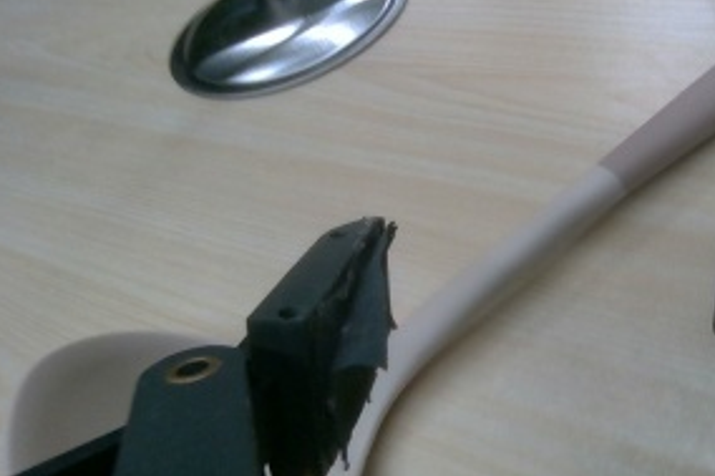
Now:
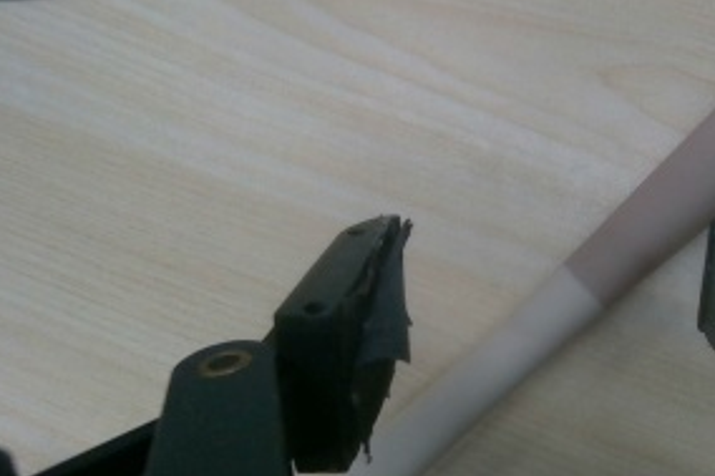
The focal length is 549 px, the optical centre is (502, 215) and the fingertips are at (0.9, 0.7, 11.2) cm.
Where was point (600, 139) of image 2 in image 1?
[617, 124]
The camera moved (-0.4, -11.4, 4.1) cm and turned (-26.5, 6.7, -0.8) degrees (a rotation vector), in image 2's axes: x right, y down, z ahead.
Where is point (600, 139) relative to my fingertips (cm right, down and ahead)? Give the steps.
In image 1: (617, 124)
Lens distortion: small
Corrected for the turn = (617, 124) rotated by (26.5, -6.7, 0.8) degrees = (571, -176)
Parallax in y = -176 - 139 = -315 px
Pixels from centre = -176 - 215 = -391 px
Depth = (focal length × move down - pixels from centre × move ahead) / parallax = (549 × (-11.4) - (-391) × 4.1) / (-315) = (-6258.6 - (-1603.1)) / (-315) = -4655.5 / (-315) = 14.8 cm
Right of the camera = (x - centre x) × depth / focal length = (600 - 502) × 14.8 / 549 = 2.6 cm
Down from the camera = (y - centre y) × depth / focal length = (139 - 215) × 14.8 / 549 = -2.0 cm
Offset = (right, down, depth) - fingertips = (2.6, -2.0, 14.8) - (0.9, 0.7, 11.2) = (1.7, -2.7, 3.6) cm
Between the fingers? no
